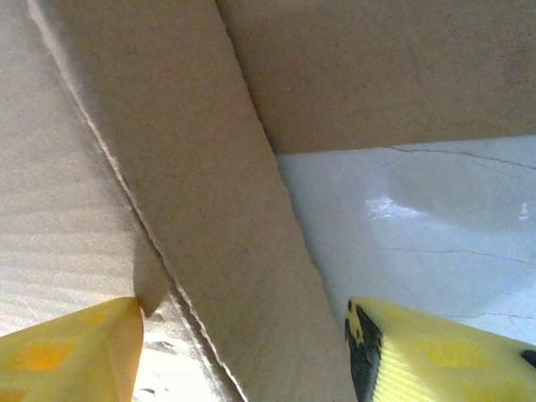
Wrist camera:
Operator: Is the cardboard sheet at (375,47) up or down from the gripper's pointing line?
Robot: You'd move up.
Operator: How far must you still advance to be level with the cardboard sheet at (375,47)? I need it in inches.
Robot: It's 1.0 inches.
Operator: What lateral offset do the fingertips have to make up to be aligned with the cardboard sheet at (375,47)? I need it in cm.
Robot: 3.2 centimetres to the right, more or less.
